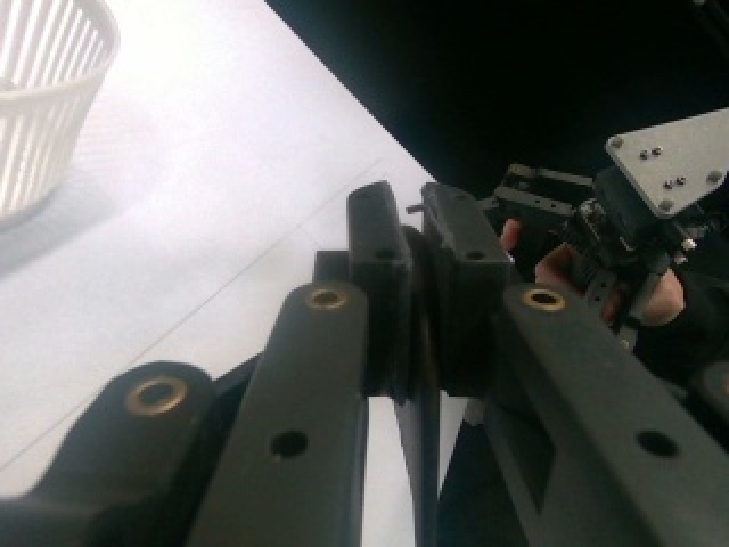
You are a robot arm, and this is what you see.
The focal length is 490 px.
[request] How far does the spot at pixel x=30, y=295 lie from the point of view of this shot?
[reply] 24.1 cm
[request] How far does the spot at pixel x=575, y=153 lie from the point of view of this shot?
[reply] 111.3 cm
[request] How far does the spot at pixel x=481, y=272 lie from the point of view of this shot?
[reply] 8.3 cm
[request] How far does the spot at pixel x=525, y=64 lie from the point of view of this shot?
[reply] 105.0 cm
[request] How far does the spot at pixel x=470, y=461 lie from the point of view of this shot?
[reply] 37.0 cm
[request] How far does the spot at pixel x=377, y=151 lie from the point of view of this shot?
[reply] 54.2 cm
